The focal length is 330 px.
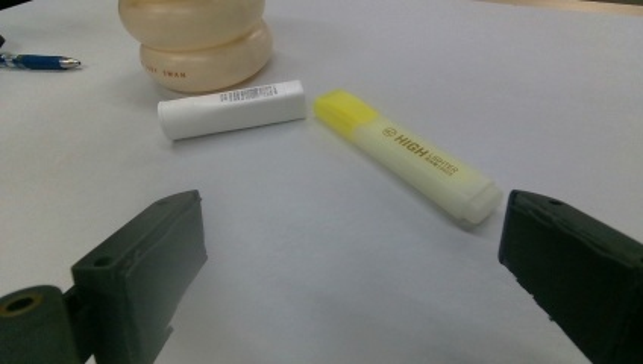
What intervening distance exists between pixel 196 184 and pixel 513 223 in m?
0.152

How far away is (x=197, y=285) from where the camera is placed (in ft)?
0.450

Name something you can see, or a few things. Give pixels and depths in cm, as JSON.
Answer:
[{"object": "yellow highlighter", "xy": [413, 155], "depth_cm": 16.4}, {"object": "white capped tube", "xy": [231, 108], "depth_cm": 19.7}]

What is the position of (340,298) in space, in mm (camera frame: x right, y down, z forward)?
(8, 46, 129)

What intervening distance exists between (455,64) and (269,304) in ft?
0.728

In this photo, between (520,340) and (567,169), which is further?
(567,169)

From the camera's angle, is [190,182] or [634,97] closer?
[190,182]

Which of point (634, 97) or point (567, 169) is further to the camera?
point (634, 97)

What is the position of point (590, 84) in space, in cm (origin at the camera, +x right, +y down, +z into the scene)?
(18.2, -6.6, 22.0)

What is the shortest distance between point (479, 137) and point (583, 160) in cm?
5.1

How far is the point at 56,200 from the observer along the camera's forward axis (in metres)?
0.178

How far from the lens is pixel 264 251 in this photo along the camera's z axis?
0.147 metres

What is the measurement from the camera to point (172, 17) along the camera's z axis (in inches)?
7.99

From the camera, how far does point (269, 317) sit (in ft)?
0.413

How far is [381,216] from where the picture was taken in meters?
0.155

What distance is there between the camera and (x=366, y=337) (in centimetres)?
11.8

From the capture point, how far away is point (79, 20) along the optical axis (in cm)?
38.6

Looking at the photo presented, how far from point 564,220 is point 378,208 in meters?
0.092
